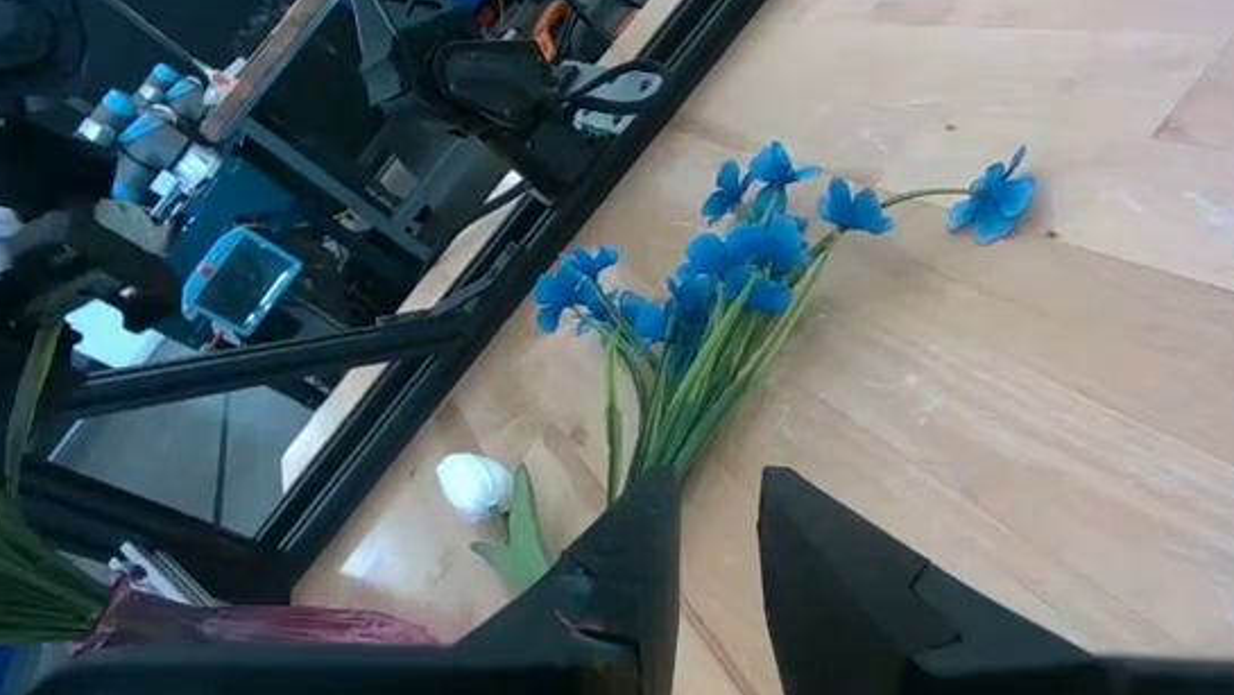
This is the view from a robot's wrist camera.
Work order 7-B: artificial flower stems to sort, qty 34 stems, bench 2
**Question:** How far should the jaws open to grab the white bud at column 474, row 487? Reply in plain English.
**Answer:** The estimated width of the white bud at column 474, row 487 is 0.04 m.

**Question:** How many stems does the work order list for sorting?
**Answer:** 34 stems

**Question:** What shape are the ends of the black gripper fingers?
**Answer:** They taper to narrow, wedge-like tips.

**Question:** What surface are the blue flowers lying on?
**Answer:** They're lying on a light wooden tabletop.

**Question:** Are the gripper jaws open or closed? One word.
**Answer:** Open

